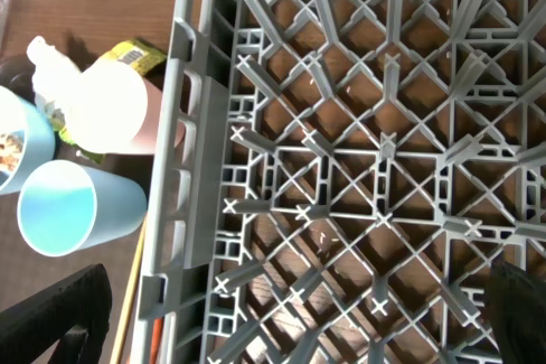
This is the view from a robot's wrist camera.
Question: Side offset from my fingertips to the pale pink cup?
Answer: 153 mm left or so.

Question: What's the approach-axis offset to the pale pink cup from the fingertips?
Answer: Roughly 212 mm ahead of the tips.

